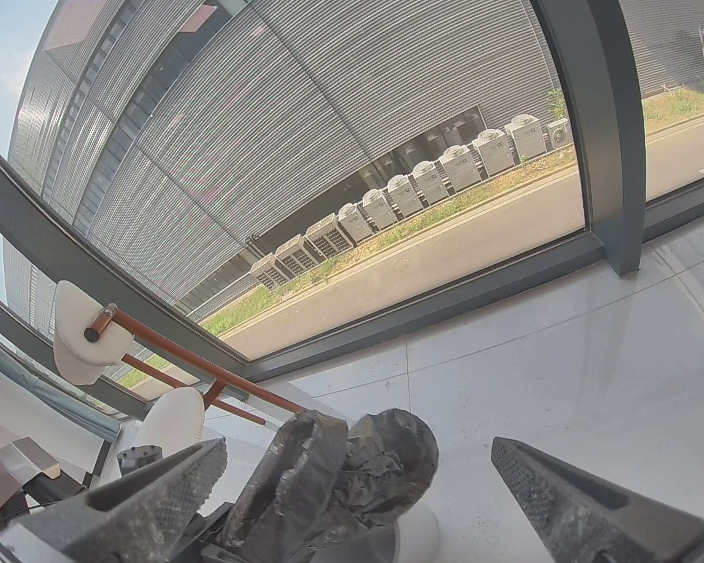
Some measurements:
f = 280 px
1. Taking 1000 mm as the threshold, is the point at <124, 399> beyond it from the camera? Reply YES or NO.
YES
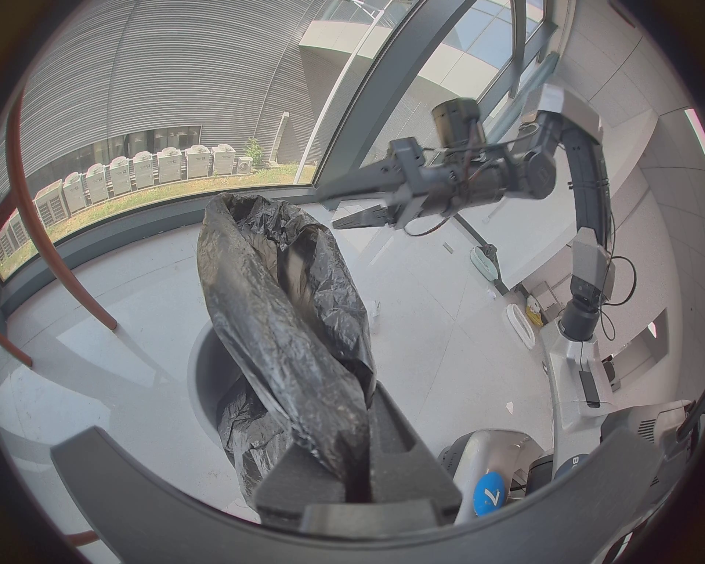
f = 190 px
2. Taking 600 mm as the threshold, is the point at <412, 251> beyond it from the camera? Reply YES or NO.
YES
